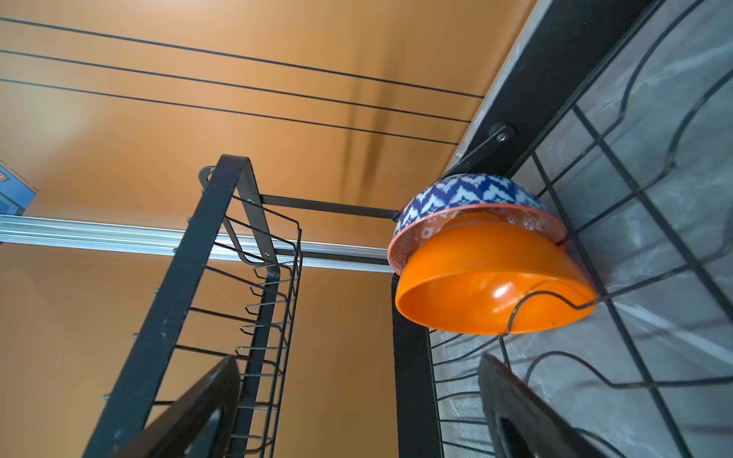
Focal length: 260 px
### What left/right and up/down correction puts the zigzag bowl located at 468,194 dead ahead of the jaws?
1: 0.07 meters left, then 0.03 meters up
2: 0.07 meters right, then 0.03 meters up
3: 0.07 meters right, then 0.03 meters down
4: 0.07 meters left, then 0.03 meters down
2

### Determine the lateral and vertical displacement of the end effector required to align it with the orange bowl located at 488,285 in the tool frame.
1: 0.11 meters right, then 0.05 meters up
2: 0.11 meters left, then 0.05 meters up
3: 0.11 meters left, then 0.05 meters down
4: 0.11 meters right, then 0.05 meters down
4

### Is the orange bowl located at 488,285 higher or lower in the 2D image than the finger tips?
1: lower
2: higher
2

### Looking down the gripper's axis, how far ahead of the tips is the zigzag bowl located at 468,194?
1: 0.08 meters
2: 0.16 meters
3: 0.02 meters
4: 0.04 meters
1

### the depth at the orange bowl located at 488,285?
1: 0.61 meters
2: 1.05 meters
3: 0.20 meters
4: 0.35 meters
3

